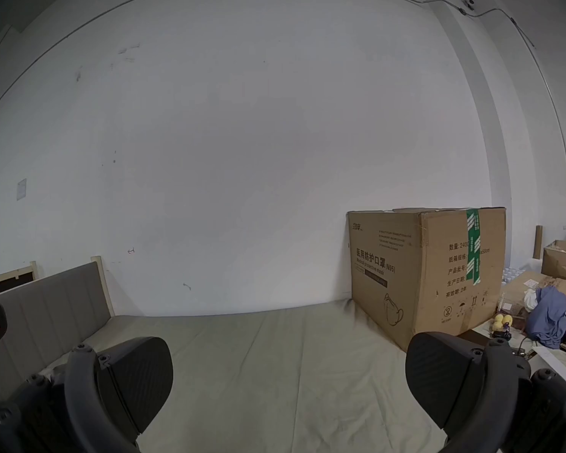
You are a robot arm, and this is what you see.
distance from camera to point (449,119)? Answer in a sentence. The camera is 118.9 cm from point (449,119).
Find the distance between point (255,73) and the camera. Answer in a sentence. The depth is 107.1 cm.
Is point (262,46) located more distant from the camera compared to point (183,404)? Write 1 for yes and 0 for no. 1
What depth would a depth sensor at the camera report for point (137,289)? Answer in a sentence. It's about 107.9 cm away.
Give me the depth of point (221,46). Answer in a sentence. Its depth is about 103.6 cm.
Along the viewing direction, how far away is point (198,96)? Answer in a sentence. It's roughly 105.1 cm from the lens.
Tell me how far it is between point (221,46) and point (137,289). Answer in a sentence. I'd say 160.3 cm.
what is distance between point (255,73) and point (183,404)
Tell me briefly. ~156.5 cm
